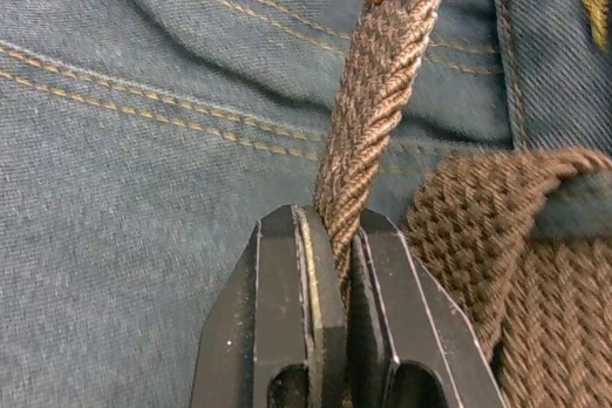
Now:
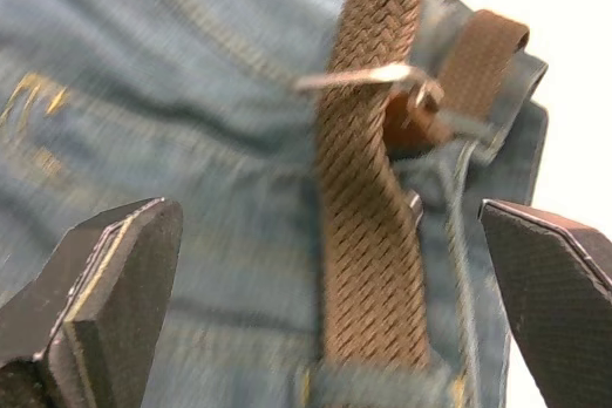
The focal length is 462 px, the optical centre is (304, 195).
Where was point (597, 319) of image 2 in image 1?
on the gripper
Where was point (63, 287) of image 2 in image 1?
on the gripper
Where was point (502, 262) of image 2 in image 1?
on the gripper
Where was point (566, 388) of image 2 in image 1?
on the gripper
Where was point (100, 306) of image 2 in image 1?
on the gripper
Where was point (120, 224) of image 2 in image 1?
on the gripper
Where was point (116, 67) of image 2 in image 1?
out of view
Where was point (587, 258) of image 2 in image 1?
on the gripper
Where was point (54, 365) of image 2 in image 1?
on the gripper
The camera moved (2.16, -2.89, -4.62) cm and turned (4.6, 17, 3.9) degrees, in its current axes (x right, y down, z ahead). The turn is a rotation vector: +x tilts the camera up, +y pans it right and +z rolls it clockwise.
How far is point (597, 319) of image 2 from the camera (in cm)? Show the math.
Match in image 1: it moves with the camera, so can't triangulate
Depth ~ 6.5 cm
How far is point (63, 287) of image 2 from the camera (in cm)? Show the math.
Match in image 1: it moves with the camera, so can't triangulate
Depth ~ 6.2 cm
